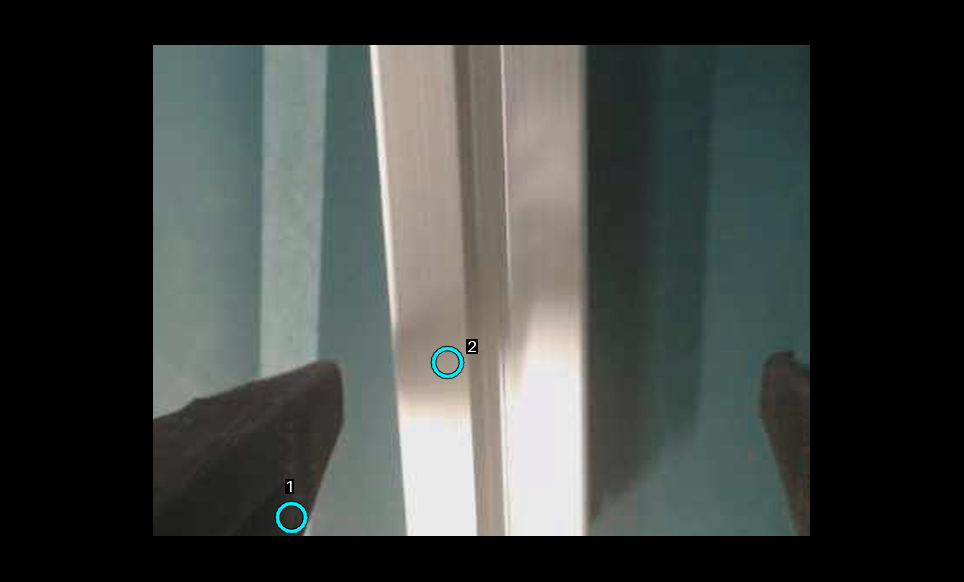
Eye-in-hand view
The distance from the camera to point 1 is 144 millimeters.
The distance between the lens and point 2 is 167 millimeters.
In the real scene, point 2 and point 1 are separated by 35 millimeters, point to point.
